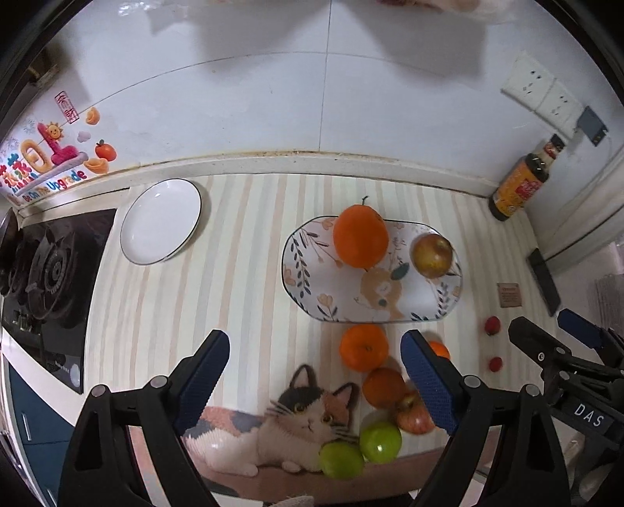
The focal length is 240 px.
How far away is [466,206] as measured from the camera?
0.415 meters

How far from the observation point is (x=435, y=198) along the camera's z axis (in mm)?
416

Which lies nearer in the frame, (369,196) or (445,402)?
(445,402)

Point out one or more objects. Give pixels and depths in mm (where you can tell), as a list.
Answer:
- red apple (415, 419): 225 mm
- brownish apple (432, 256): 304 mm
- sauce bottle (521, 187)
- empty white plate (160, 222): 367 mm
- cat-shaped mat (273, 425): 267 mm
- gas stove (51, 281)

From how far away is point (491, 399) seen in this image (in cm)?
5.4

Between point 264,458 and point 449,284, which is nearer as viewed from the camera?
point 264,458

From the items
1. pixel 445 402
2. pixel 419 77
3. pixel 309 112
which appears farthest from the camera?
pixel 309 112

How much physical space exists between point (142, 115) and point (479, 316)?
668 mm

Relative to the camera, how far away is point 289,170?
413 mm

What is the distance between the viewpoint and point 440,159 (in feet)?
1.227

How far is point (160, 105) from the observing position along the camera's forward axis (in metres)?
0.256

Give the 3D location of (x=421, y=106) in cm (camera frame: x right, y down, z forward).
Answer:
(16.2, -23.8, 27.4)

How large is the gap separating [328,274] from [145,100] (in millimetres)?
410

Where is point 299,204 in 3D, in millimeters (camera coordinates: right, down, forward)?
(-23, -103, 396)

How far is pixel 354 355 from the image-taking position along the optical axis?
268 millimetres

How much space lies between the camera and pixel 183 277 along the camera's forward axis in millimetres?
340

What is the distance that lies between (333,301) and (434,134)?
32.1 centimetres

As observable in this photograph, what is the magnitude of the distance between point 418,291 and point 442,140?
263 millimetres
